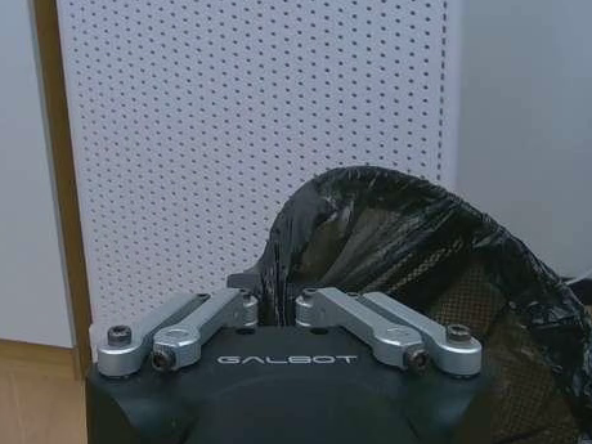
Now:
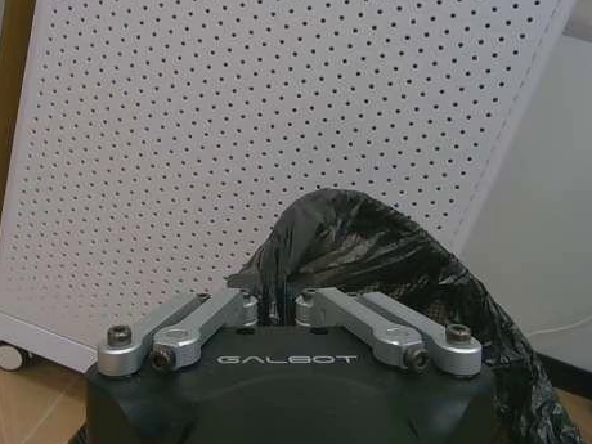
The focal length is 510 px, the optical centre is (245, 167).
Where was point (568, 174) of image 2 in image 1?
[579, 103]
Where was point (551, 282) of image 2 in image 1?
out of view
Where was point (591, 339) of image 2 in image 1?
out of view
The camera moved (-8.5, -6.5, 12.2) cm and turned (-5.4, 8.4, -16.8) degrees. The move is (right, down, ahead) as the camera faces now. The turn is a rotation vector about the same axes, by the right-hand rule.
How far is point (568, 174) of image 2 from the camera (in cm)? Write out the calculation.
Match in image 1: (579, 103)
Lens distortion: small
Without the rotation = (579, 103) rotated by (5.4, -8.4, 16.8) degrees = (494, 144)
Parallax in x = 494 - 568 = -74 px
Pixels from centre = 494 - 245 = 249 px
Depth = (focal length * move right - pixels from centre * move ahead) / parallax = (510 * (-8.5) - 249 * 12.2) / (-74) = (-4335 - 3037.8) / (-74) = -7372.8 / (-74) = 99.6 cm
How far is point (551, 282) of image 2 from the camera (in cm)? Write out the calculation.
Match in image 1: out of view, so can't triangulate
Estimated depth ~ 106.4 cm
